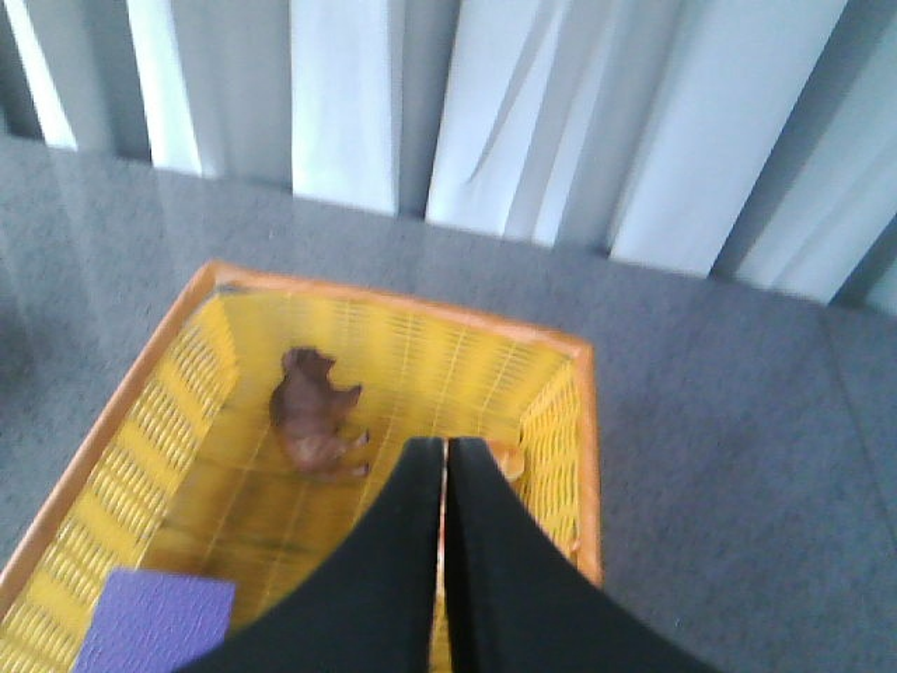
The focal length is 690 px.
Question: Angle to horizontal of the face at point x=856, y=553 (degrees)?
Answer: Roughly 0°.

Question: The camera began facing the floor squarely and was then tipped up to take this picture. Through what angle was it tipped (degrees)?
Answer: Roughly 43°.

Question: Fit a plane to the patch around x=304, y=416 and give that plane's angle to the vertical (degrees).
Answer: Roughly 75°.

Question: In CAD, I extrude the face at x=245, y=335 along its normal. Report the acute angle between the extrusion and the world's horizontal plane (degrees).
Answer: Roughly 36°.

